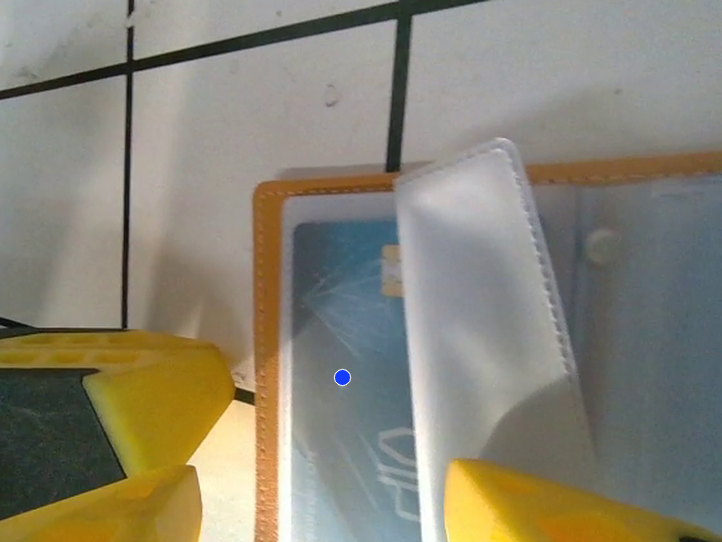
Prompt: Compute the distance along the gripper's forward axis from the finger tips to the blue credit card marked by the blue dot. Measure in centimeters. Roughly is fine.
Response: About 3 centimeters

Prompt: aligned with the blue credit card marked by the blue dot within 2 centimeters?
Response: Yes

